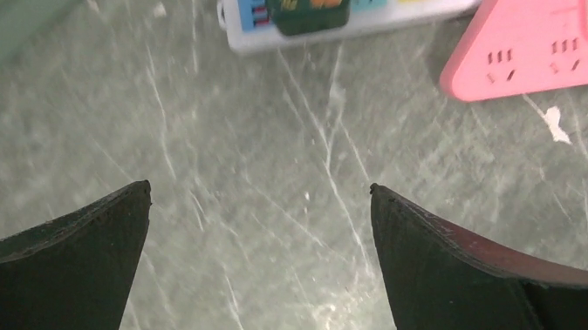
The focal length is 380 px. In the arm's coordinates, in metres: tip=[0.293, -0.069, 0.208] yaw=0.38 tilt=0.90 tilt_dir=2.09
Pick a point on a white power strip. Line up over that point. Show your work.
White power strip: pixel (387, 9)
Where the gripper would land: (306, 167)
Offset right in the image ~ 0.066 m
Offset up in the image ~ 0.127 m
Image right, in the arm's axes = (cos(yaw), sin(yaw)) = (cos(0.38), sin(0.38)) = (0.929, 0.371)
Image up, in the arm's axes = (-sin(yaw), cos(yaw)) = (-0.371, 0.929)
Move = offset right * image right + offset up * image up = 0.066 * (0.929, 0.371) + 0.127 * (-0.371, 0.929) = (0.014, 0.142) m
New position = tip + move = (0.293, -0.069) + (0.014, 0.142) = (0.307, 0.073) m
Distance to move = sqrt(0.014**2 + 0.142**2) = 0.143 m
Lined up before the move (within 0.02 m)? 0.143 >= 0.02, so no
